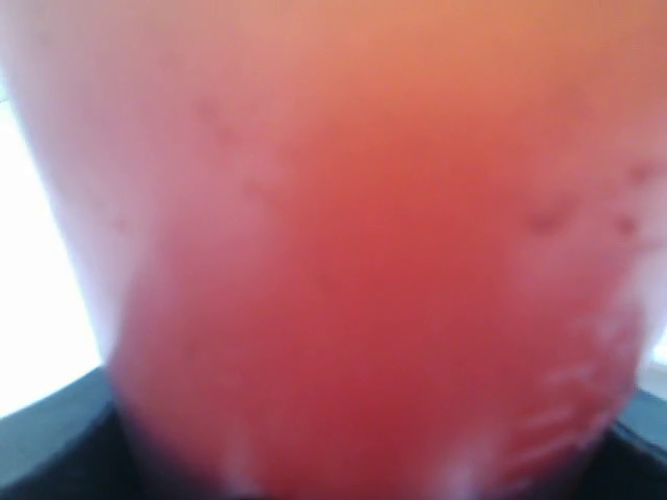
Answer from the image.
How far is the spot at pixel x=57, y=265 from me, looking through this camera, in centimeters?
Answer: 23.8 centimeters.
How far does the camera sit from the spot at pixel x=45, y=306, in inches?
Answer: 8.5 inches.
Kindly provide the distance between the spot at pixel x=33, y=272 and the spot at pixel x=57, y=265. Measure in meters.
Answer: 0.010 meters.
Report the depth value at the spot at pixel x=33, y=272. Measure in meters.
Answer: 0.235 meters.
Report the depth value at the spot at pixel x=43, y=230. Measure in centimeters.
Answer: 26.2 centimeters.
